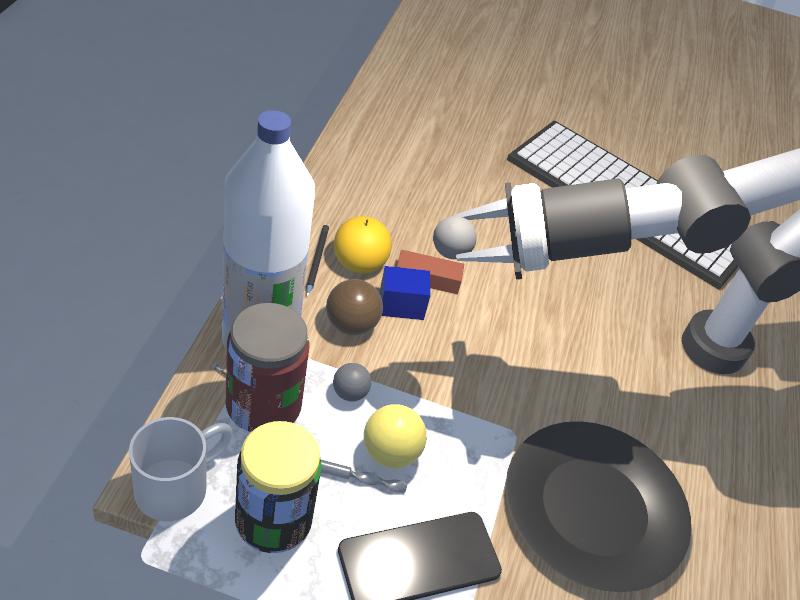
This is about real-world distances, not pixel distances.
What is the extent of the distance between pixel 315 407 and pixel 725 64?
1087 mm

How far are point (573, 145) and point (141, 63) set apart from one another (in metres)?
1.79

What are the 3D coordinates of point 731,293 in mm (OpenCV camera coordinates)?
(392, -8, 1066)

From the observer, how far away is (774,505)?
3.299 ft

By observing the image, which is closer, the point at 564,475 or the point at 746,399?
the point at 564,475

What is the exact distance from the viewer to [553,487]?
971 mm

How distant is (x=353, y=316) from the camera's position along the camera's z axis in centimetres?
102.9

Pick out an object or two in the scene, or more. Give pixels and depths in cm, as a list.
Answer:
- block [405,292]: 107.1 cm
- plate [598,506]: 96.4 cm

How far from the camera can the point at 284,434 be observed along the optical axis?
82.1cm

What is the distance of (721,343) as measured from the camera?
1107 mm

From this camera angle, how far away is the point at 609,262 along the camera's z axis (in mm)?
1233

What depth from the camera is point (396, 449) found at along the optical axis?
3.004 ft

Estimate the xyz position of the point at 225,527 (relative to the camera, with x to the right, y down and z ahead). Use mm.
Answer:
(-171, 223, 886)

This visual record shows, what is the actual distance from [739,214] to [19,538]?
4.739 feet

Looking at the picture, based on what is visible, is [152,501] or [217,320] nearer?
[152,501]

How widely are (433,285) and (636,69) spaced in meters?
0.69

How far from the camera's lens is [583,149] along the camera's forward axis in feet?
4.49

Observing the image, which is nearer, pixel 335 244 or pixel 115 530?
pixel 335 244
